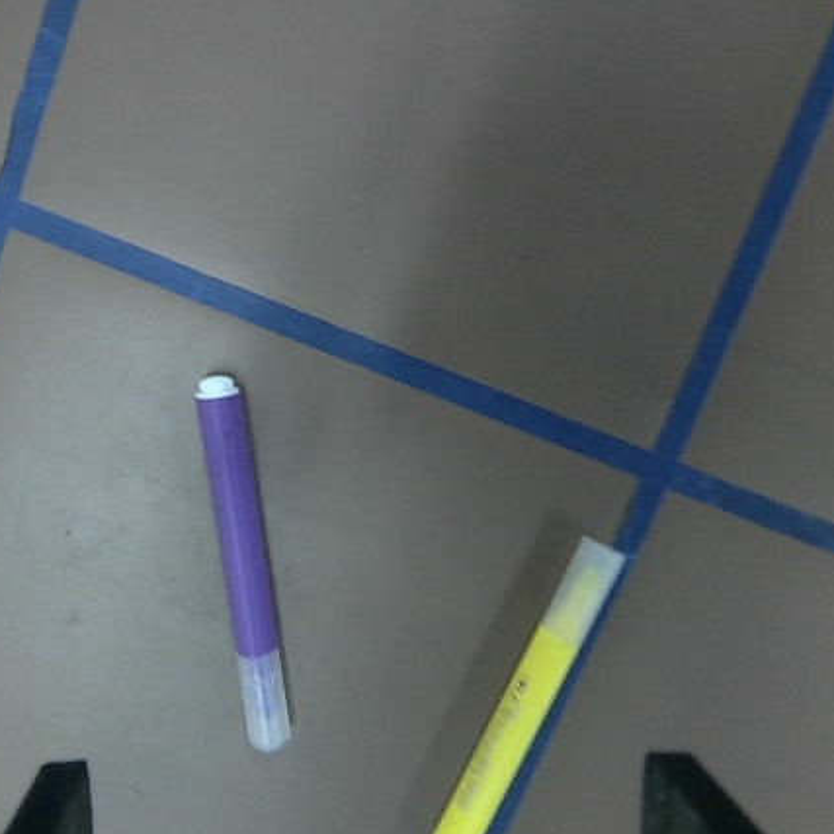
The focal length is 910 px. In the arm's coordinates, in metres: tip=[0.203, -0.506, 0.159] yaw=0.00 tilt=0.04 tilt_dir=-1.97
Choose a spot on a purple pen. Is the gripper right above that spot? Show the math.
Purple pen: at (243, 563)
Going straight down, the gripper lands at: (335, 545)
Gap right in the image: about -0.032 m
Gap up in the image: about -0.004 m
Image right, in the arm's axes = (cos(yaw), sin(yaw)) = (cos(0.00), sin(0.00)) = (1.000, 0.000)
Image up, in the arm's axes = (-sin(yaw), cos(yaw)) = (0.000, 1.000)
Move = gap right * image right + gap up * image up = -0.032 * (1.000, 0.000) + (-0.004) * (0.000, 1.000) = (-0.032, -0.004) m
Goal = tip + move = (0.203, -0.506) + (-0.032, -0.004) = (0.171, -0.510) m
Distance to move = sqrt((-0.032)^2 + (-0.004)^2) = 0.032 m
Lined up (within 0.02 m)? 0.032 >= 0.02, so no
